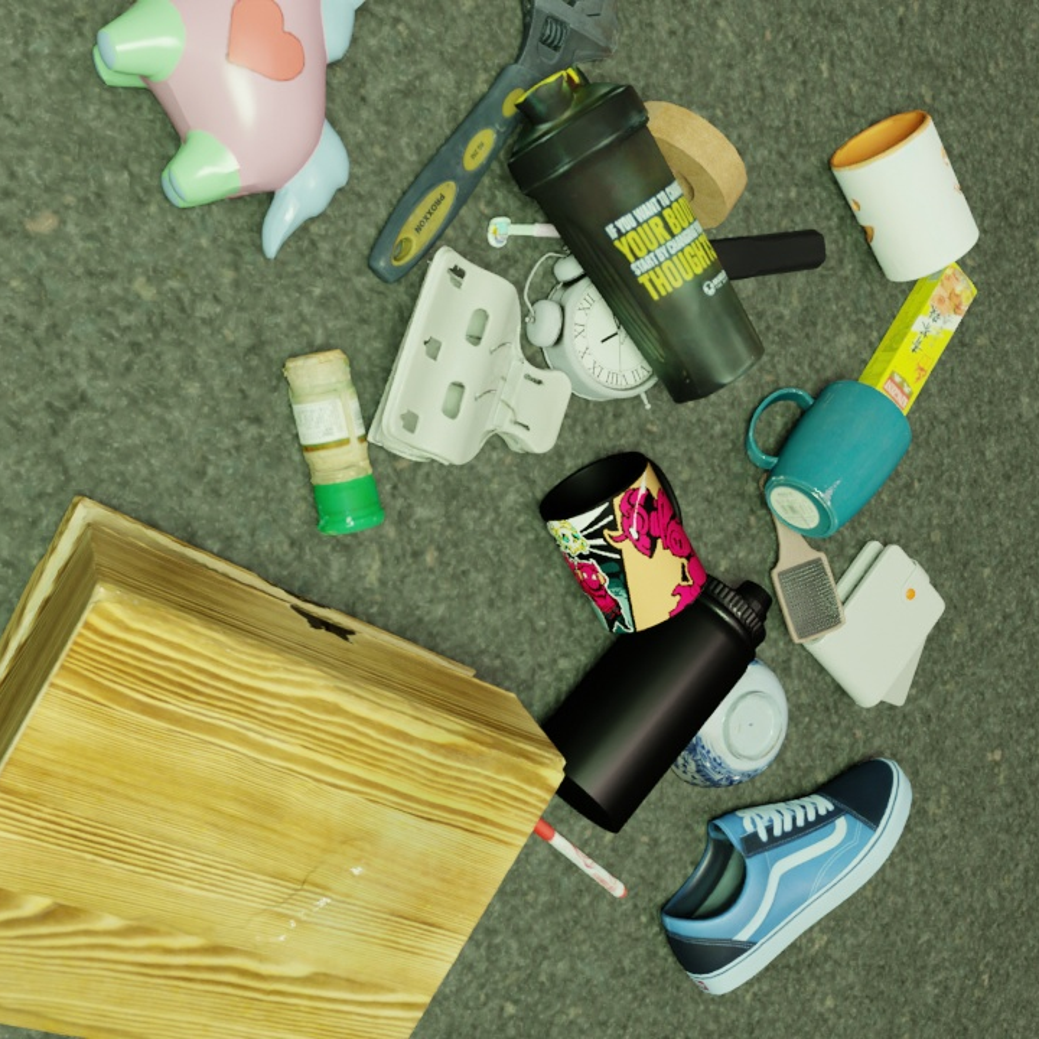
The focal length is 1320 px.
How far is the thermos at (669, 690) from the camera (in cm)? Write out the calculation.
Edges: (749, 580), (570, 806)
True size across the view ~ 20.4 cm
Size in the image = sqrt((749 - 570)**2 + (806 - 580)**2) = 288 px
Distance = focal length * true size / size in the image = 1320 * 20.4 / 288 = 93.5 cm
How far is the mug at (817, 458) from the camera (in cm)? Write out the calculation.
Edges: (744, 444), (910, 444)
True size across the view ~ 12.6 cm
Size in the image = 910 - 744 = 166 px
Distance = focal length * true size / size in the image = 1320 * 12.6 / 166 = 100.2 cm
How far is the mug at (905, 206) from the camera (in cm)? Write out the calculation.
Edges: (873, 124), (936, 272)
True size across the view ~ 12.6 cm
Size in the image = sqrt((936 - 873)**2 + (272 - 124)**2) = 161 px
Distance = focal length * true size / size in the image = 1320 * 12.6 / 161 = 103.3 cm
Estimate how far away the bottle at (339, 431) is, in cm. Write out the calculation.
Edges: (312, 352), (355, 532)
True size across the view ~ 11.4 cm
Size in the image = sqrt((355 - 312)**2 + (532 - 352)**2) = 185 px
Distance = focal length * true size / size in the image = 1320 * 11.4 / 185 = 81.3 cm
